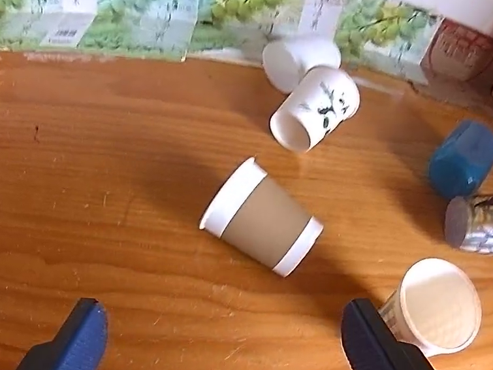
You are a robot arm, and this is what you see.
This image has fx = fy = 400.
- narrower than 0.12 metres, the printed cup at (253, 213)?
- yes
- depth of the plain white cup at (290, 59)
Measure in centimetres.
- 44.8 centimetres
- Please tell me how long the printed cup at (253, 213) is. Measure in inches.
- 3.3 inches
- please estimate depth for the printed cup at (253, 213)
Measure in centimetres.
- 30.7 centimetres
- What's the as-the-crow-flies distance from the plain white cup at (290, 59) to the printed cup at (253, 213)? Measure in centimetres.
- 23.2 centimetres
